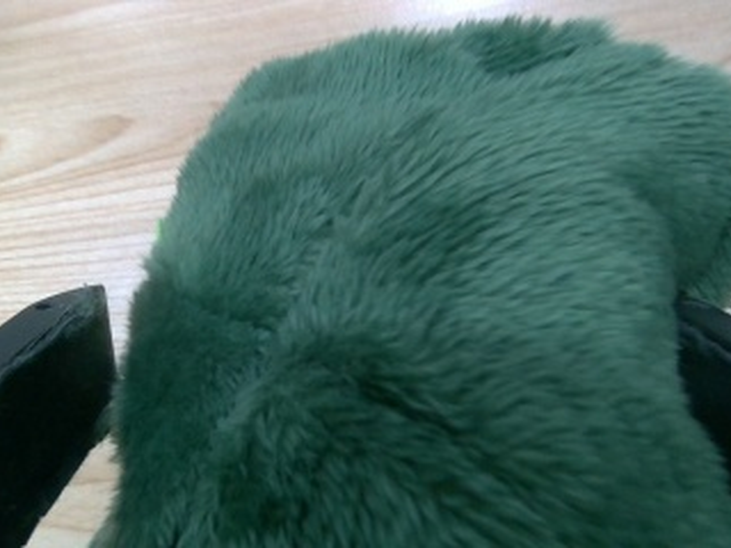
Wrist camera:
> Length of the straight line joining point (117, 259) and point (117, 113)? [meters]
Somewhere around 0.052 m.
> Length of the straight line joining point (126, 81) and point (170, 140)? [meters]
Somewhere around 0.031 m.
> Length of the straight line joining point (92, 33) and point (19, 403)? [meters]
Somewhere around 0.158 m.
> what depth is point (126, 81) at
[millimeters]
Roughly 160 mm.
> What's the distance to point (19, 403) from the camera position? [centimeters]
It's about 6.0 cm away.
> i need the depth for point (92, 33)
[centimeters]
The depth is 16.8 cm.
